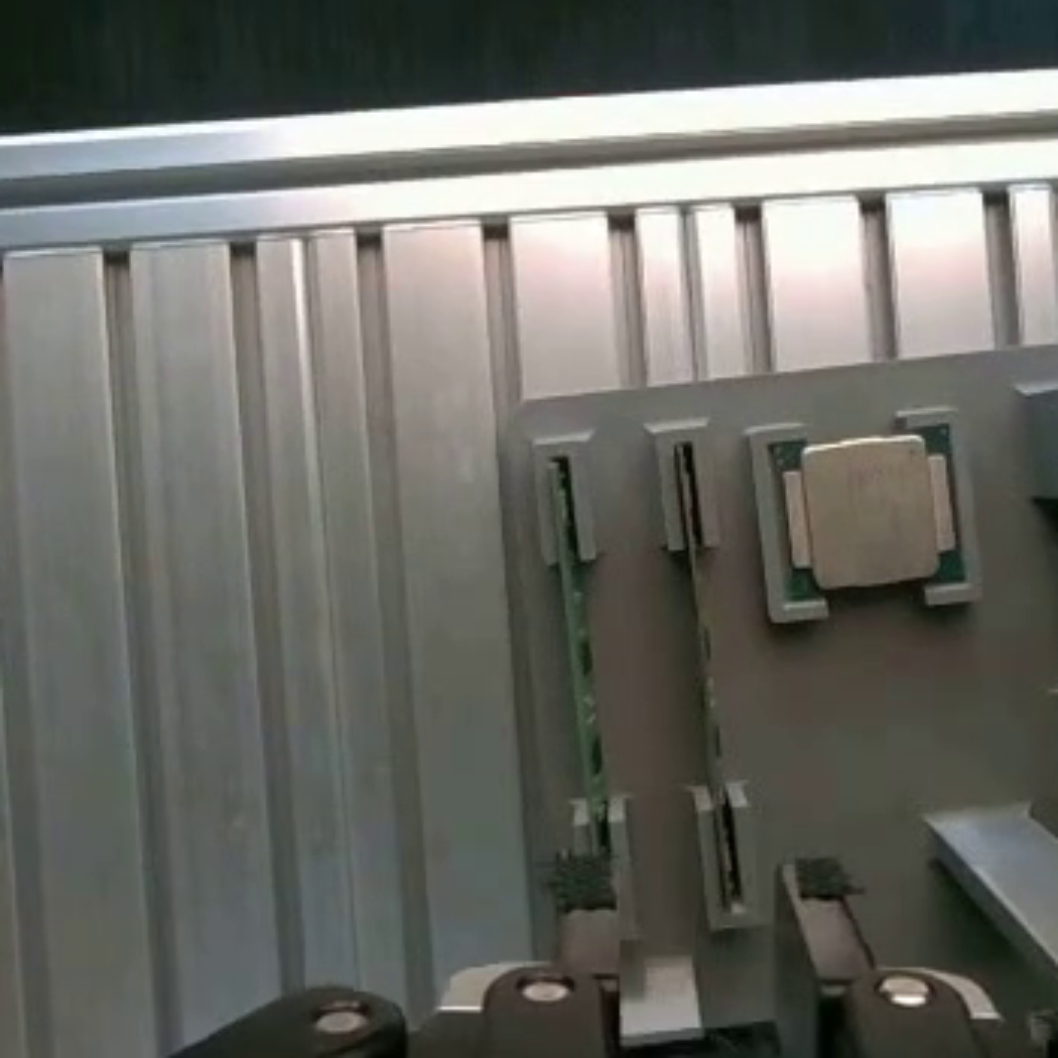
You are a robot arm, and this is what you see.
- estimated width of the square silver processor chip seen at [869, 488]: 3.8 centimetres
